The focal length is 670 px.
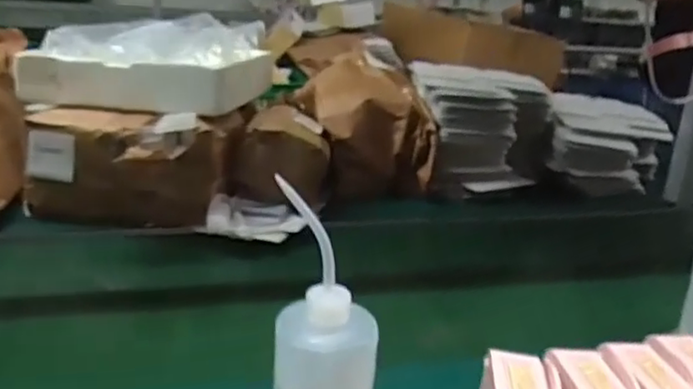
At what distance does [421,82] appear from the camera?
1.181 meters

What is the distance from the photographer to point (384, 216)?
3.691 feet

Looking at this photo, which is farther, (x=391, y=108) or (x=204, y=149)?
(x=391, y=108)

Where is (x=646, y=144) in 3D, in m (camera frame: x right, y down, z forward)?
(0.596, -0.099, 1.321)

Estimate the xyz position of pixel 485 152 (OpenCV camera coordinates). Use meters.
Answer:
(0.241, -0.073, 1.155)

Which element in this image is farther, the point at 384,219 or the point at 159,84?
the point at 384,219

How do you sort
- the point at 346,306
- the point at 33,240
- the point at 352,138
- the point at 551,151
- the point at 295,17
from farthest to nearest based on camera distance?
the point at 295,17 → the point at 551,151 → the point at 352,138 → the point at 33,240 → the point at 346,306

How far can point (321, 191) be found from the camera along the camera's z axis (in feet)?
3.427

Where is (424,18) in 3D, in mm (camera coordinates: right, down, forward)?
(241, -542, 2051)

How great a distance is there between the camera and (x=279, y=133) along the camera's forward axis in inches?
39.88

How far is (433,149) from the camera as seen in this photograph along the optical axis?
1.130m

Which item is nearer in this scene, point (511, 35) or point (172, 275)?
point (172, 275)

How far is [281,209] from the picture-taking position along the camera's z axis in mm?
1007

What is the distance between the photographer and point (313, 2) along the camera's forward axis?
2066 millimetres

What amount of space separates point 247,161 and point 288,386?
576 mm

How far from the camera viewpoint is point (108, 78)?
98.8 cm

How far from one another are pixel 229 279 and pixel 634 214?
780 millimetres

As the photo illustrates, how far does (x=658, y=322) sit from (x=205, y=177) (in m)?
0.679

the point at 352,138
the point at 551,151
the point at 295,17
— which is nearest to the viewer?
the point at 352,138

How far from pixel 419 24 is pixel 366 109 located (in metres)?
1.047

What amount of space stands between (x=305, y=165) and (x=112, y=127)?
0.284 meters

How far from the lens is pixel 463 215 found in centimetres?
117.5

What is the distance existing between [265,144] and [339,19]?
1.091 meters
